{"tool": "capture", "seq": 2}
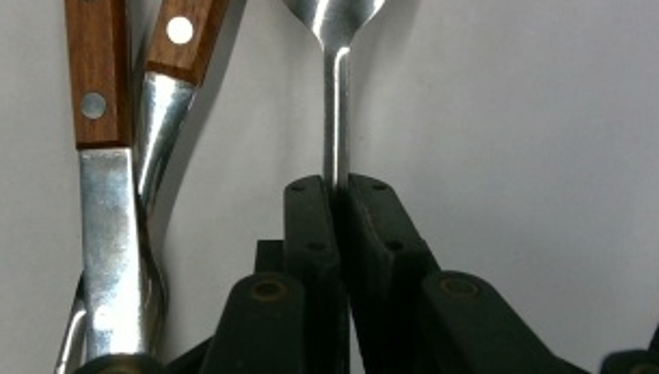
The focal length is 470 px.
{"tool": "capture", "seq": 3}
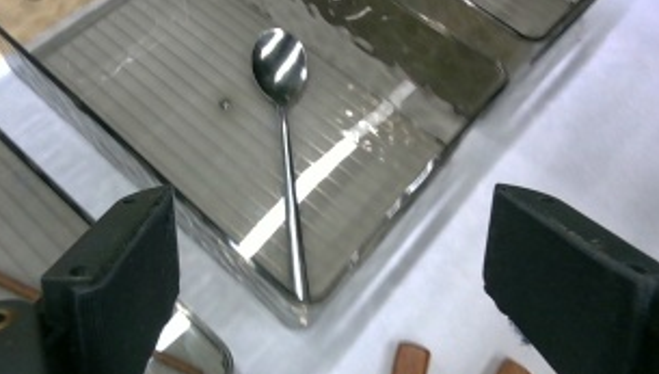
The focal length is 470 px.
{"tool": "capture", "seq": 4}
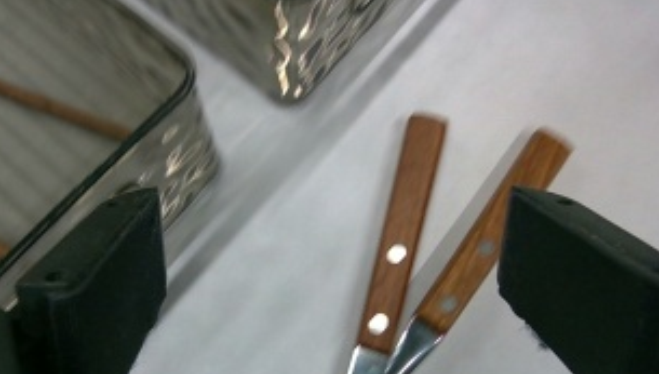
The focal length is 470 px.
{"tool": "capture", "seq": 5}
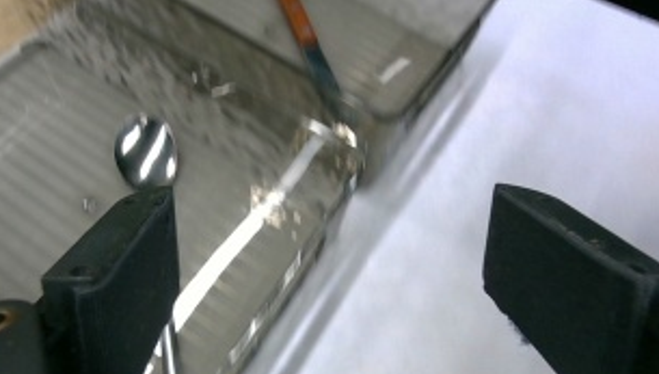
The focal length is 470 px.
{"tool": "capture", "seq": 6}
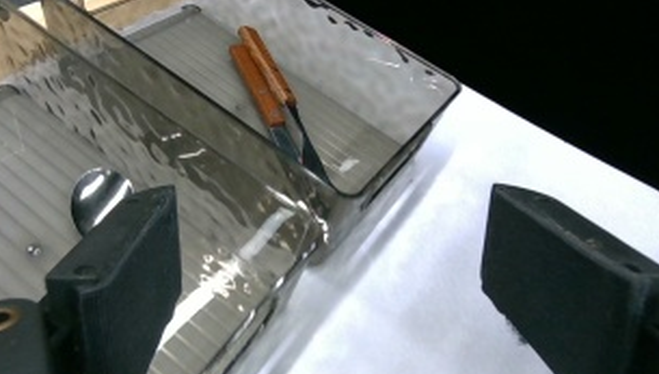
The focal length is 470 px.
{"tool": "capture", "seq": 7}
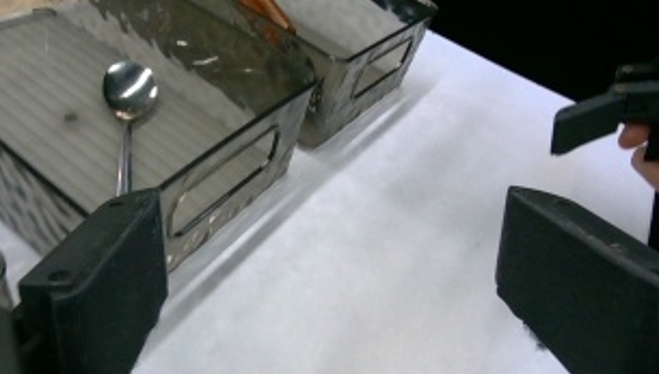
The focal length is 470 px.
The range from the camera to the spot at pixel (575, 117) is 252 millimeters.
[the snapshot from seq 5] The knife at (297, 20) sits 343 millimeters from the camera.
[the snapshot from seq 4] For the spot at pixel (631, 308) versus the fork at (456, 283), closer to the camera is the spot at pixel (631, 308).
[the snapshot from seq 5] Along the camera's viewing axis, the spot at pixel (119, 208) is 86 millimeters out.
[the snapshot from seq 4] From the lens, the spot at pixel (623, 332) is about 71 millimeters away.
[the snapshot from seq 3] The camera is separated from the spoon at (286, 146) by 288 millimeters.
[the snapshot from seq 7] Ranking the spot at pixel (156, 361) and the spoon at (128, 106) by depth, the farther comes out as the spoon at (128, 106).
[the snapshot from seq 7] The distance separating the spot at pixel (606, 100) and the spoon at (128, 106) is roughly 283 millimeters.
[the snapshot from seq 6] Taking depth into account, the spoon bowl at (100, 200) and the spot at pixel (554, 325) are 250 millimeters apart.
